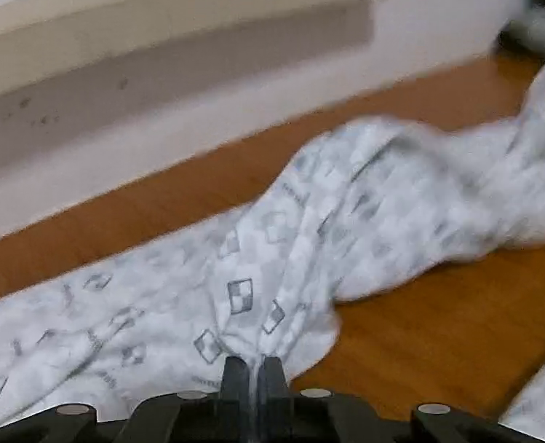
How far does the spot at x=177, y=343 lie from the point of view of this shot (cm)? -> 18.1 cm
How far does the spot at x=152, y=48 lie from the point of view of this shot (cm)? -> 29.5 cm
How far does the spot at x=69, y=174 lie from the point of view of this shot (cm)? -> 28.9 cm
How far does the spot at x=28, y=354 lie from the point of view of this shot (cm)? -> 17.4 cm
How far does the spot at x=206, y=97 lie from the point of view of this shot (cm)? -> 33.1 cm
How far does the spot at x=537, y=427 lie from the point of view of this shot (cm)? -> 14.3 cm
